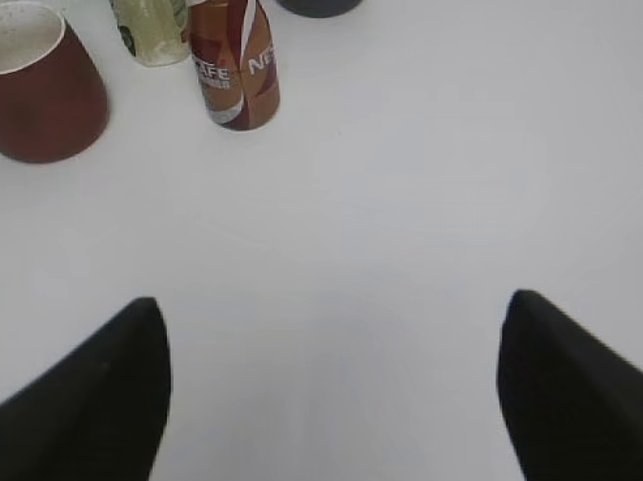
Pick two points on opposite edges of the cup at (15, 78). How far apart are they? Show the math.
Real span ~ 10.7 cm
Opposite edges: (15, 1), (15, 159)
Apparent span = 159 - 1 = 158 px
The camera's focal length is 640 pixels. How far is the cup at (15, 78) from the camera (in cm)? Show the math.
Depth = focal length * real span / apparent span = 640 * 10.7 / 158 = 43.3 cm
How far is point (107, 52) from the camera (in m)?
0.53
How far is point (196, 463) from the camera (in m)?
0.33
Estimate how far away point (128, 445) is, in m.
0.10
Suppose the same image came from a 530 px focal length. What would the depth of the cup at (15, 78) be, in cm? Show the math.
Depth = focal length * real span / apparent span = 530 * 10.7 / 158 = 35.9 cm
